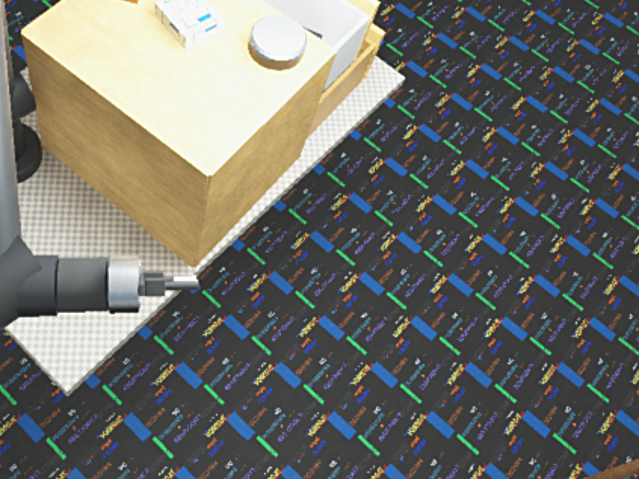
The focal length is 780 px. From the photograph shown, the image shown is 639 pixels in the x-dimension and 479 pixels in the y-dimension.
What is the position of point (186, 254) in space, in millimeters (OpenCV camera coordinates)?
(-218, 26, 1272)

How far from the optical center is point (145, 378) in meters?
2.00

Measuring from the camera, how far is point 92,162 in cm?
124.5

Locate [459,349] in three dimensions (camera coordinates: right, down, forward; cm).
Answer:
(37.8, 29.8, 222.4)

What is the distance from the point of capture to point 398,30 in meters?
2.71

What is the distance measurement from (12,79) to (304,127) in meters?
0.48

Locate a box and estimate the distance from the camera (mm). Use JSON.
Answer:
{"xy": [189, 17], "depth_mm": 1109}

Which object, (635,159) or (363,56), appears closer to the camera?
(363,56)

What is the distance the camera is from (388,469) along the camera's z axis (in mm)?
2038

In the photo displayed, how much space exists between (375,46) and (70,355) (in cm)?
77.0

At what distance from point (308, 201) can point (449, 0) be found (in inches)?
40.36

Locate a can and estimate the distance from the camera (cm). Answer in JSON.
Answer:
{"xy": [277, 43], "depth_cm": 111.3}

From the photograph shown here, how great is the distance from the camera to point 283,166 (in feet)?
4.50

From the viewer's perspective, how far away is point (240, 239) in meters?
2.23

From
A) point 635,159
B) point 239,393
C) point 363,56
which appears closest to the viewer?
point 363,56

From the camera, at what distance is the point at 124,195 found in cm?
126.0

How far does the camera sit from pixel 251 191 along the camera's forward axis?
1287mm

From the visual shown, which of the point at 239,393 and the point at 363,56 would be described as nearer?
the point at 363,56

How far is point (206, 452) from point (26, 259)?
124.0cm
